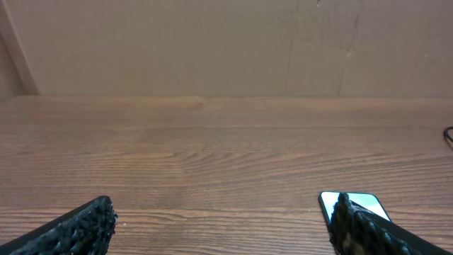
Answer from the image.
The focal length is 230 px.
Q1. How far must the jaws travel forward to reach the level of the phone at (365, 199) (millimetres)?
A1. In the pointing direction, the distance still to close between the jaws and the phone at (365, 199) is 158 mm.

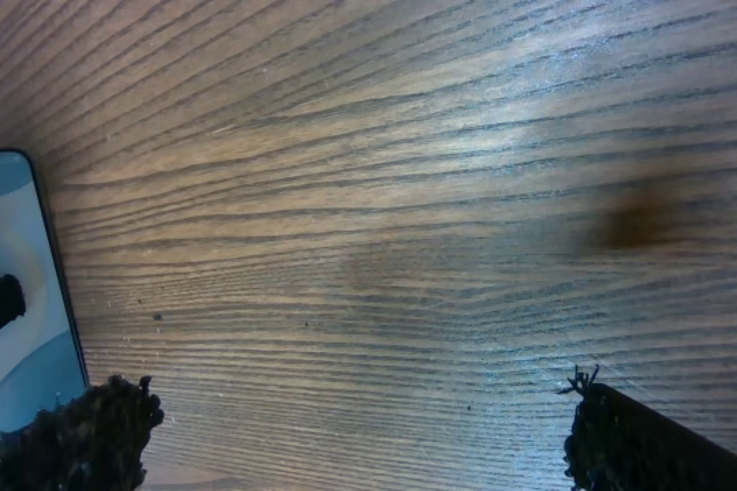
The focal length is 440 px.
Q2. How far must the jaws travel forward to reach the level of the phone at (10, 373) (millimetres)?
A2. In the pointing direction, the distance still to close between the jaws and the phone at (10, 373) is 99 mm.

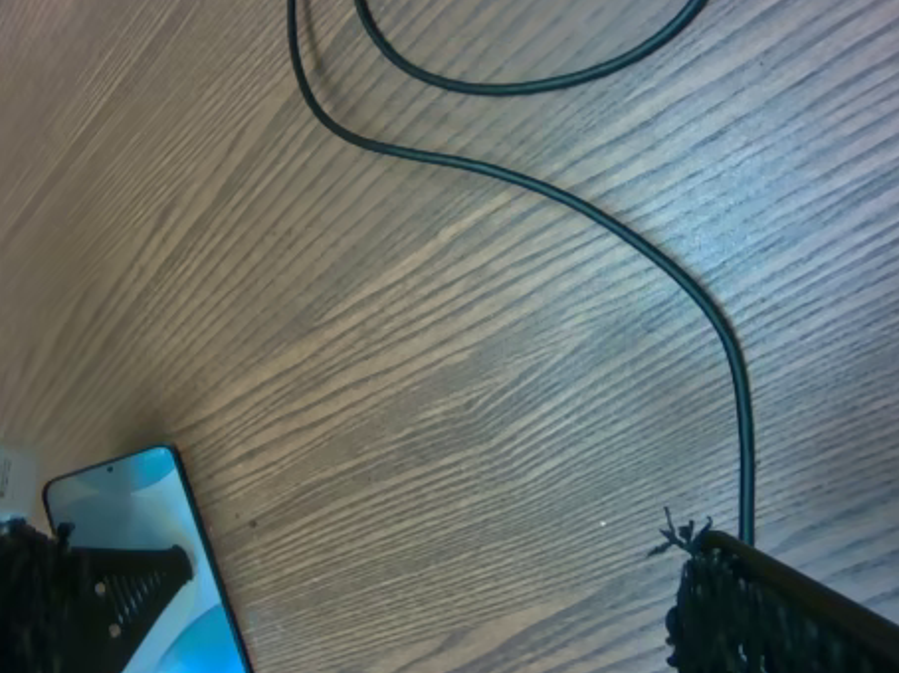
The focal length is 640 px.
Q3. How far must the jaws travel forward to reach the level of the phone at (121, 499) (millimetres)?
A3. In the pointing direction, the distance still to close between the jaws and the phone at (121, 499) is 238 mm.

